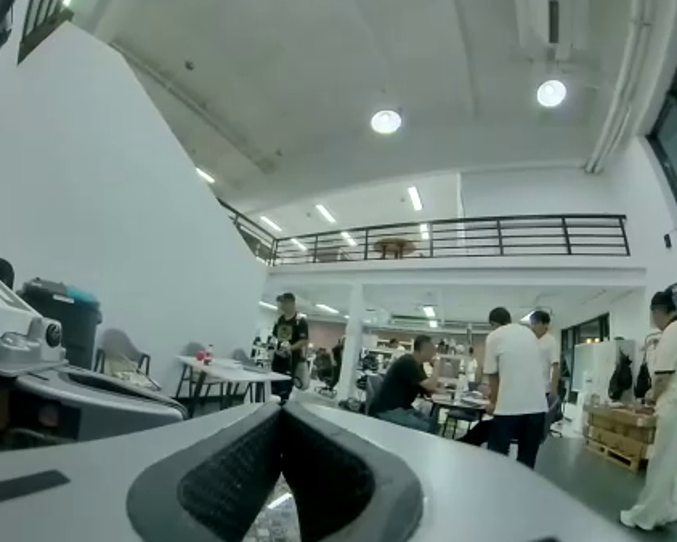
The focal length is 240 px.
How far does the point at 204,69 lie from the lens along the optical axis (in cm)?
379.2

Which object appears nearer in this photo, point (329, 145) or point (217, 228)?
point (217, 228)

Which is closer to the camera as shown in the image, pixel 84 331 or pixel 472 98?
pixel 84 331

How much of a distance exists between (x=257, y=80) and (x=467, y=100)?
428.3cm

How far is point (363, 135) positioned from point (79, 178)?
5.675 metres

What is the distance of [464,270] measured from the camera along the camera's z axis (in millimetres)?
4087

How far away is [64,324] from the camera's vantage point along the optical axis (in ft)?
2.749

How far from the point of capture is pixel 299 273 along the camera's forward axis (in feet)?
17.429

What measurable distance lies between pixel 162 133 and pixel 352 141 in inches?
178.46

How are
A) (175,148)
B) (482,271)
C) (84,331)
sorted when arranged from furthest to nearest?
(482,271)
(175,148)
(84,331)

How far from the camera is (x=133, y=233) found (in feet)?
5.996

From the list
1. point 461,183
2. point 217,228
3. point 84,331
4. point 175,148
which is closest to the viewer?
point 84,331

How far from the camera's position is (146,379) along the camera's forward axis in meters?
1.295

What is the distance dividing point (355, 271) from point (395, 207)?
3499 mm

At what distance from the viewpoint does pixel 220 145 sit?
18.718 ft

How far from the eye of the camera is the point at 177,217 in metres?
2.326

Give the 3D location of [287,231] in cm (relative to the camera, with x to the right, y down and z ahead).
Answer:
(-191.0, -153.7, 917.3)

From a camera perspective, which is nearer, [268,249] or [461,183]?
[461,183]

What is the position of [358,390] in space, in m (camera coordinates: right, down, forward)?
(0.437, 2.211, 4.297)

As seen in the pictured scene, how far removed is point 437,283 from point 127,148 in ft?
15.600

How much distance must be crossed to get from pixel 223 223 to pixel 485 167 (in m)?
4.989

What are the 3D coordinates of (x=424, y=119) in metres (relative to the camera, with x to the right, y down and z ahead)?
(1.982, -3.278, 4.931)

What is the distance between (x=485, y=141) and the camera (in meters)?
4.582
